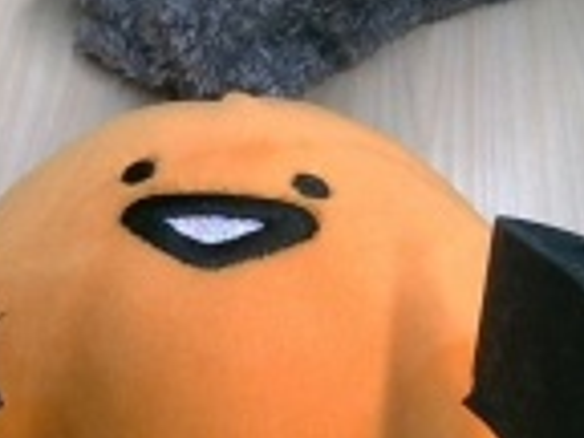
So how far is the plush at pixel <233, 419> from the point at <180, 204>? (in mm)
34 millimeters
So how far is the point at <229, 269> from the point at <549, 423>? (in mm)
45 millimeters
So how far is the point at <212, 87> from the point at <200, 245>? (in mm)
141 millimeters
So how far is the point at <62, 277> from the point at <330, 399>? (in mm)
40 millimeters
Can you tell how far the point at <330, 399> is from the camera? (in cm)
11.1 centimeters
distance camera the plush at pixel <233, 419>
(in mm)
106 millimeters
